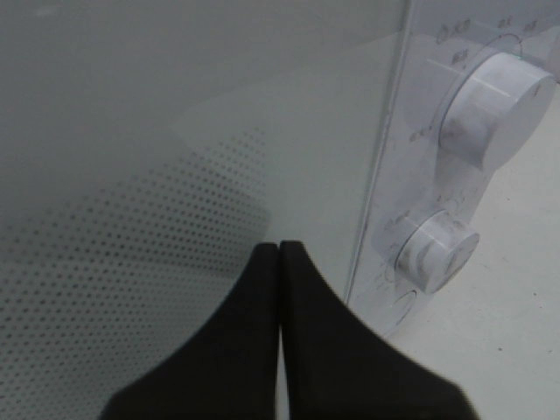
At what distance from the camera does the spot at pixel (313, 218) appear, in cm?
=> 13.7
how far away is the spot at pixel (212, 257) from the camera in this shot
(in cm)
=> 11.3
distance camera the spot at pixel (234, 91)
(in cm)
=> 9.1
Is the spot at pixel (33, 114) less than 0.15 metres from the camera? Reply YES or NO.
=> YES.
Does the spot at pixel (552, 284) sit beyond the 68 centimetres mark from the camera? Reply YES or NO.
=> NO.
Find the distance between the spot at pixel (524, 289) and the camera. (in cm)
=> 32.2
